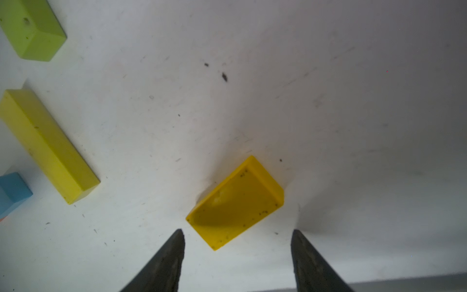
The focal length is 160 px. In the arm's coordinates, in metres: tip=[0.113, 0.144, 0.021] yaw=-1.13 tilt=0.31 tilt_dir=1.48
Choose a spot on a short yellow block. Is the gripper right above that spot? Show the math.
Short yellow block: pixel (237, 202)
Spot straight below the gripper: (236, 234)
Gap right in the picture ≈ 0.001 m
Gap up in the picture ≈ 0.021 m
Picture right, in the arm's axes = (cos(yaw), sin(yaw)) = (cos(-1.13), sin(-1.13)) = (0.427, -0.904)
Picture up, in the arm's axes = (-sin(yaw), cos(yaw)) = (0.904, 0.427)
Move = gap right * picture right + gap up * picture up = 0.001 * (0.427, -0.904) + 0.021 * (0.904, 0.427) = (0.019, 0.008) m
New position = tip + move = (0.113, 0.144) + (0.019, 0.008) = (0.132, 0.152) m
Distance to move = sqrt(0.019^2 + 0.008^2) = 0.021 m
Lined up (within 0.02 m)? 0.021 >= 0.02, so no
